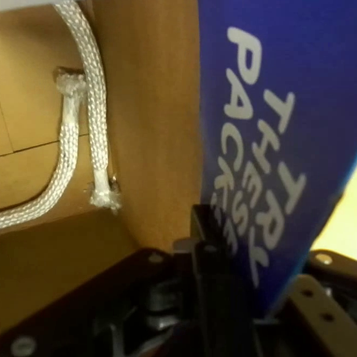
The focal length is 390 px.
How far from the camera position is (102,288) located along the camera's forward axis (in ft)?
0.342

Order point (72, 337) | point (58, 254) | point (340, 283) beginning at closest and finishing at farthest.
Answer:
point (72, 337) → point (340, 283) → point (58, 254)

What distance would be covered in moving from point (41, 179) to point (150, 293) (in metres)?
0.214

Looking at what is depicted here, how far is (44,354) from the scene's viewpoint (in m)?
0.081

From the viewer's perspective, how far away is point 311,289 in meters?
0.102

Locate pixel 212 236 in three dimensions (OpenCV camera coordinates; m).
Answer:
(0.012, 0.020, 0.141)

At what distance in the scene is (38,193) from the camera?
1.009 feet

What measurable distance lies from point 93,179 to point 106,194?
0.053ft

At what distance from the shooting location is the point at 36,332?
0.286 ft

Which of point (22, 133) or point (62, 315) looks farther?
point (22, 133)

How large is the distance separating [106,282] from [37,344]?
1.06 inches

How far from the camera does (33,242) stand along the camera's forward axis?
11.97 inches

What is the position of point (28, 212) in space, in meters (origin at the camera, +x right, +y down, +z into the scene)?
(-0.119, 0.027, 0.305)

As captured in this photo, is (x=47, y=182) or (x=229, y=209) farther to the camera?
(x=47, y=182)

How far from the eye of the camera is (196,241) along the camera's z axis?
14.4 cm

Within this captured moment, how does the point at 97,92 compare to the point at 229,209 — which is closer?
the point at 229,209

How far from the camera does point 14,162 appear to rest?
11.22 inches

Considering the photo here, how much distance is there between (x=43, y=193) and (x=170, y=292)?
212 mm

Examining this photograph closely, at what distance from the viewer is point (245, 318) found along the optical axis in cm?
9.0

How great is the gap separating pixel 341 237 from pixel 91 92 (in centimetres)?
42.2

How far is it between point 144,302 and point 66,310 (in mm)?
28

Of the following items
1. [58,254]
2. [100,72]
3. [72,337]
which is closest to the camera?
[72,337]

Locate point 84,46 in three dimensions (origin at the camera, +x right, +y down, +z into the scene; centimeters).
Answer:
(-6.1, -8.6, 25.2)
